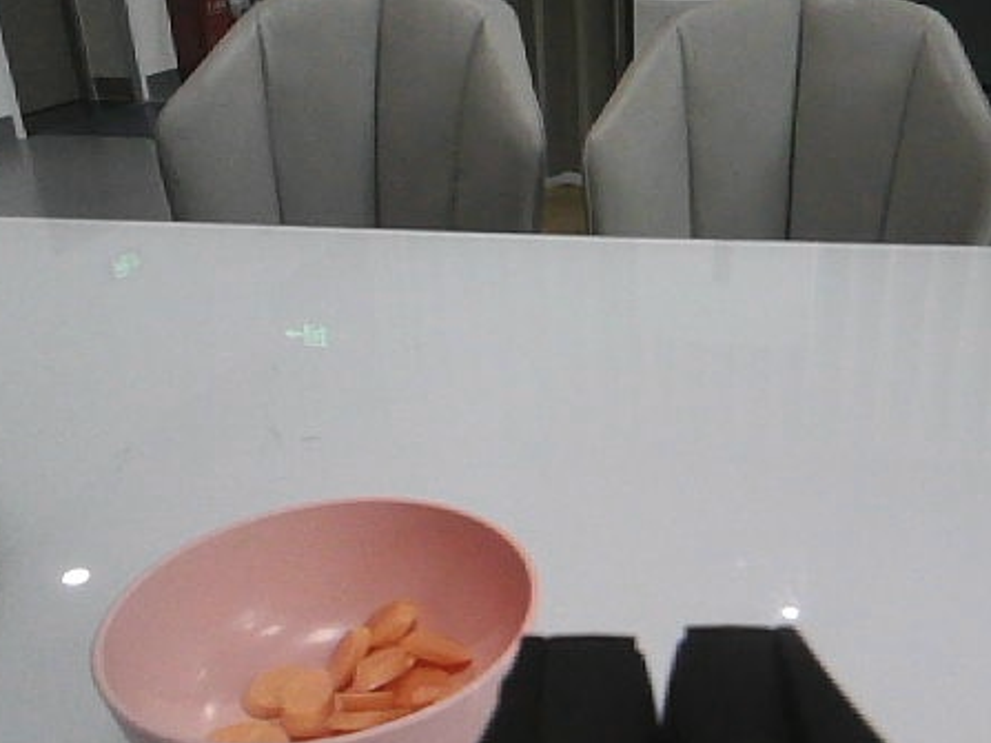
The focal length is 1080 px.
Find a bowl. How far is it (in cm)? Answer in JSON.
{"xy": [264, 595], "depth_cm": 38.7}
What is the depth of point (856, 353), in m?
0.668
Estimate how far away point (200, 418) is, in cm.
60.5
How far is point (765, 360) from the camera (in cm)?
66.0
